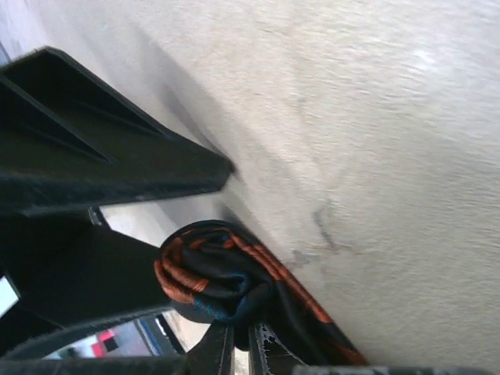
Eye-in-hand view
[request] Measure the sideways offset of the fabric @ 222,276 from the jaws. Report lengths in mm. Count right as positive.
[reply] -7
